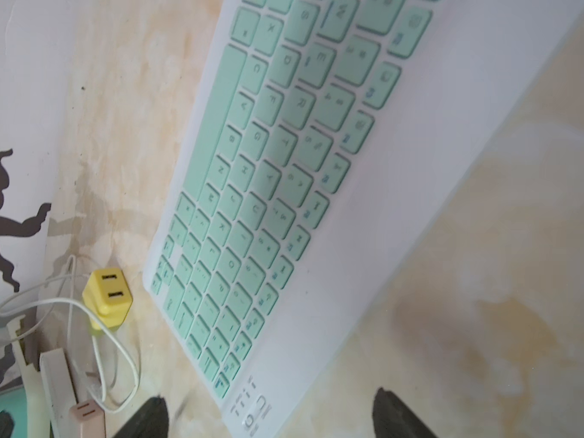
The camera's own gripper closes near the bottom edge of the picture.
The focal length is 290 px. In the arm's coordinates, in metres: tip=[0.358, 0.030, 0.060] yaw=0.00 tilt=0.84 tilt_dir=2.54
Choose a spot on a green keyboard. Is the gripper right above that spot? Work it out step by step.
Green keyboard: at (308, 72)
Spot straight below the gripper: (340, 366)
Error right in the picture ≈ -0.016 m
Error up in the picture ≈ 0.125 m
Picture right, in the arm's axes = (cos(yaw), sin(yaw)) = (cos(0.00), sin(0.00)) = (1.000, 0.000)
Picture up, in the arm's axes = (-sin(yaw), cos(yaw)) = (0.000, 1.000)
Move = error right × picture right + error up × picture up = -0.016 × (1.000, 0.000) + 0.125 × (0.000, 1.000) = (-0.016, 0.125) m
New position = tip + move = (0.358, 0.030) + (-0.016, 0.125) = (0.342, 0.155) m
Distance to move = √((-0.016)² + 0.125²) = 0.126 m
Lined up (within 0.02 m)? 0.126 ≥ 0.02, so no
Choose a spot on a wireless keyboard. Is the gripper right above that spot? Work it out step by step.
Wireless keyboard: at (353, 102)
Spot straight below the gripper: (340, 366)
Error right in the picture ≈ 0.006 m
Error up in the picture ≈ 0.107 m
Picture right, in the arm's axes = (cos(yaw), sin(yaw)) = (cos(0.00), sin(0.00)) = (1.000, 0.000)
Picture up, in the arm's axes = (-sin(yaw), cos(yaw)) = (0.000, 1.000)
Move = error right × picture right + error up × picture up = 0.006 × (1.000, 0.000) + 0.107 × (0.000, 1.000) = (0.006, 0.107) m
New position = tip + move = (0.358, 0.030) + (0.006, 0.107) = (0.364, 0.137) m
Distance to move = √(0.006² + 0.107²) = 0.107 m
Lined up (within 0.02 m)? 0.107 ≥ 0.02, so no
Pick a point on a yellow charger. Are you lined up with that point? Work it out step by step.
Yellow charger: at (107, 296)
Spot straight below the gripper: (340, 366)
Error right in the picture ≈ -0.216 m
Error up in the picture ≈ 0.004 m
Picture right, in the arm's axes = (cos(yaw), sin(yaw)) = (cos(0.00), sin(0.00)) = (1.000, 0.000)
Picture up, in the arm's axes = (-sin(yaw), cos(yaw)) = (0.000, 1.000)
Move = error right × picture right + error up × picture up = -0.216 × (1.000, 0.000) + 0.004 × (0.000, 1.000) = (-0.216, 0.004) m
New position = tip + move = (0.358, 0.030) + (-0.216, 0.004) = (0.142, 0.034) m
Distance to move = √((-0.216)² + 0.004²) = 0.216 m
Lined up (within 0.02 m)? 0.216 ≥ 0.02, so no
